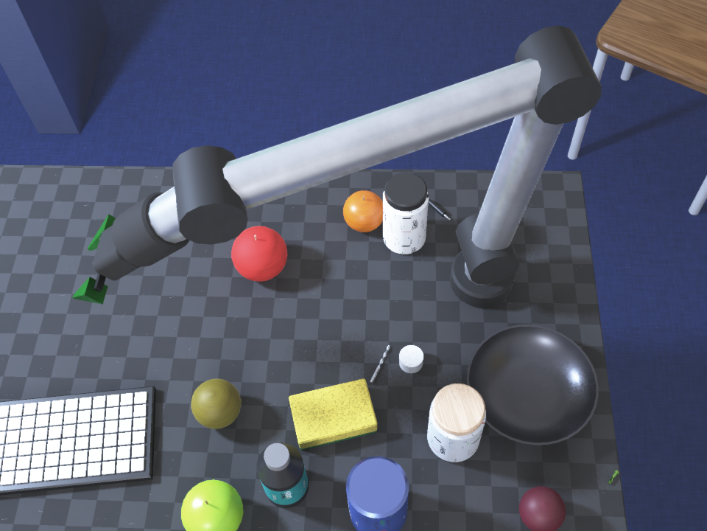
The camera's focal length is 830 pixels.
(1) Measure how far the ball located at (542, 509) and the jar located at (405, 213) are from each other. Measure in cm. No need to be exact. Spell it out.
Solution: forty-four centimetres
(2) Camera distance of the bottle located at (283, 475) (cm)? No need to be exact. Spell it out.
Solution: ninety-nine centimetres
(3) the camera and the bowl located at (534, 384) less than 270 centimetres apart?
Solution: yes
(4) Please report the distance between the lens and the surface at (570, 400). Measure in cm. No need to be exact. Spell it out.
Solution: one hundred thirteen centimetres
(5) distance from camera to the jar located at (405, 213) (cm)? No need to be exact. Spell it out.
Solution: one hundred eighteen centimetres
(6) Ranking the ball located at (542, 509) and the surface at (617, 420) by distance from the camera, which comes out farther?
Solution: the surface at (617, 420)
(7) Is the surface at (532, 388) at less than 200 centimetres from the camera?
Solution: yes
